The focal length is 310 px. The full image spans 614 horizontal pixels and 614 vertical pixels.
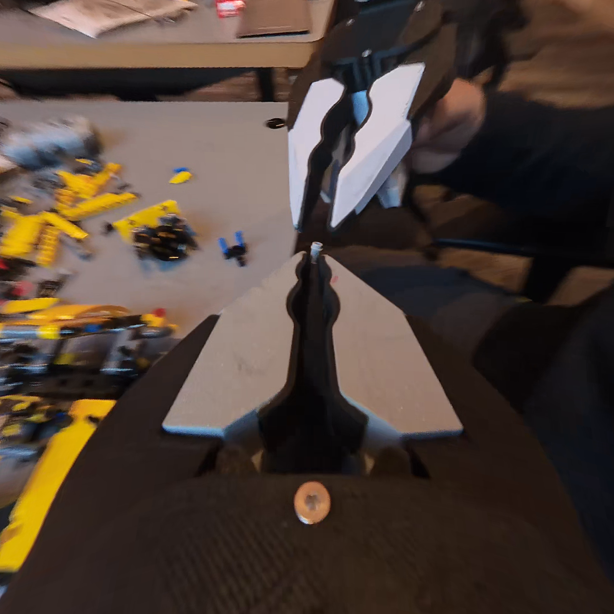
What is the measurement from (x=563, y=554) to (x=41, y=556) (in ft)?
0.262

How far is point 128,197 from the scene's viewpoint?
350 millimetres

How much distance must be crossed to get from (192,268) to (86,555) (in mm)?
267

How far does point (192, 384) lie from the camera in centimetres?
7.6

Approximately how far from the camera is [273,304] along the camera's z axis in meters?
0.100

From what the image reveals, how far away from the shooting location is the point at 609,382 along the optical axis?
0.550 feet

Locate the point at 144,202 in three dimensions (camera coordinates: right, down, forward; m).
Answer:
(-0.188, -0.124, 0.357)

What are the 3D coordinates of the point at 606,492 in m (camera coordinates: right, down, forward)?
(0.145, 0.088, 0.153)

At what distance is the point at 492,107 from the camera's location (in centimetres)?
24.0

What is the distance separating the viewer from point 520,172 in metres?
0.278

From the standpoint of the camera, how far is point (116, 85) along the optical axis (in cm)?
54.4

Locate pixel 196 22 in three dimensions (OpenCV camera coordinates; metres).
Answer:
(-0.191, -0.496, 0.505)

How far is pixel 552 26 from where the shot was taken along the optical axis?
2644mm

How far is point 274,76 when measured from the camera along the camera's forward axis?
531 mm

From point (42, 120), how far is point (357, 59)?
592 millimetres

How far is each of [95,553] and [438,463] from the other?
5.7 centimetres

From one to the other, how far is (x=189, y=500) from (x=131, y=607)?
13 millimetres

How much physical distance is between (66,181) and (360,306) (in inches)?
17.48
